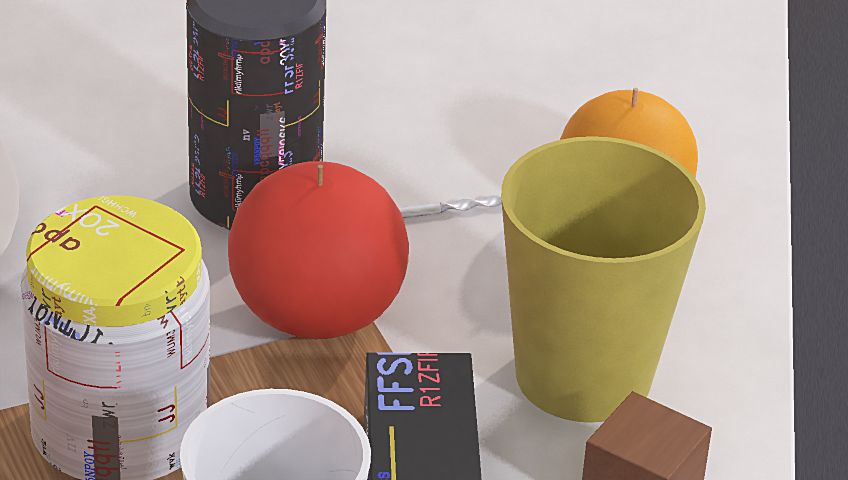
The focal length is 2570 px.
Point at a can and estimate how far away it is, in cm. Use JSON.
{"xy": [251, 95], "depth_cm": 120.8}
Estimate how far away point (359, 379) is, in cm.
118.2
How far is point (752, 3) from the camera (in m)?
1.45
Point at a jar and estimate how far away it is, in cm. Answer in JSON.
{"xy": [115, 337], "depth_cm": 106.3}
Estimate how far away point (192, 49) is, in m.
1.21
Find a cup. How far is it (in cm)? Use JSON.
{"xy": [588, 302], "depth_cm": 111.2}
